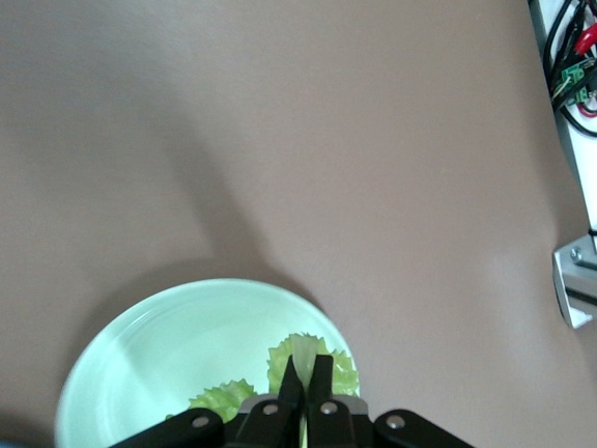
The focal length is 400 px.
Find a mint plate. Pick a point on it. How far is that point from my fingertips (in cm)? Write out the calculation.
Where the fingertips would meet: at (309, 393), depth ≈ 16.4 cm
Mint plate: at (157, 351), depth ≈ 27.5 cm
Ahead = object depth − fingertip depth = 27.5 − 16.4 = 11.1 cm
Right of the fingertips ≈ -11.2 cm
Down from the fingertips ≈ 1.3 cm
Total distance = √(ahead² + right² + down²) = √(11.1² + (-11.2)² + 1.3²) = 15.8 cm
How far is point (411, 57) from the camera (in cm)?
30.1
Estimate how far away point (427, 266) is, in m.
0.333
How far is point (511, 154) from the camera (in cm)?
33.8
